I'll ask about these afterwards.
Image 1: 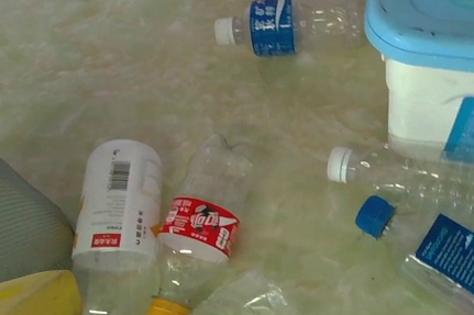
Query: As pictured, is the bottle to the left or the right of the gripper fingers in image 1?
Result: right
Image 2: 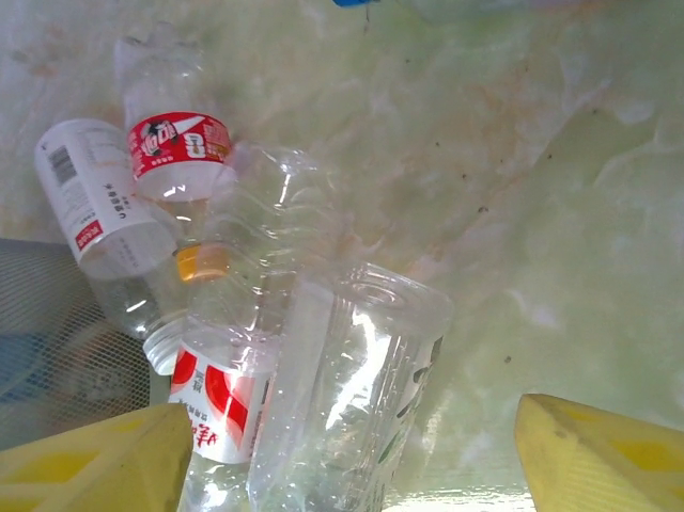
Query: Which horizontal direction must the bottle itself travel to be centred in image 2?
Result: right
